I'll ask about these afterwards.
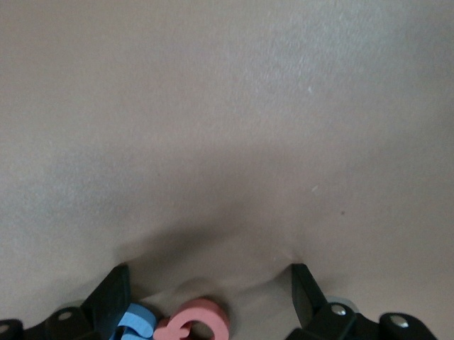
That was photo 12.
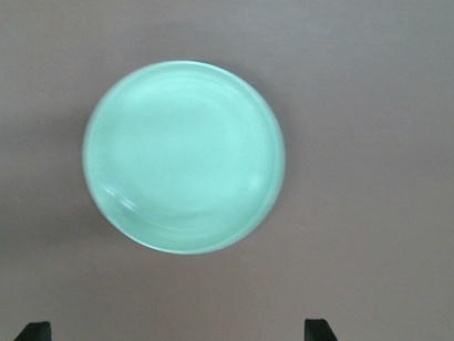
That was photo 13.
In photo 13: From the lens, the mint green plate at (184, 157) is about 45.1 centimetres away.
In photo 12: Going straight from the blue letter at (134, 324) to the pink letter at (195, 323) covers 3.2 centimetres.
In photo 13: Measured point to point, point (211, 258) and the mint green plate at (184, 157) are 12.0 centimetres apart.
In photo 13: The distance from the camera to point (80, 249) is 47.4 centimetres.
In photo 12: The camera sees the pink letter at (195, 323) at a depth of 14.8 centimetres.
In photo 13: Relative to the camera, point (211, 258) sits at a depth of 48.3 centimetres.
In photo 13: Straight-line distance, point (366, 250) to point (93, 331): 33.1 centimetres.
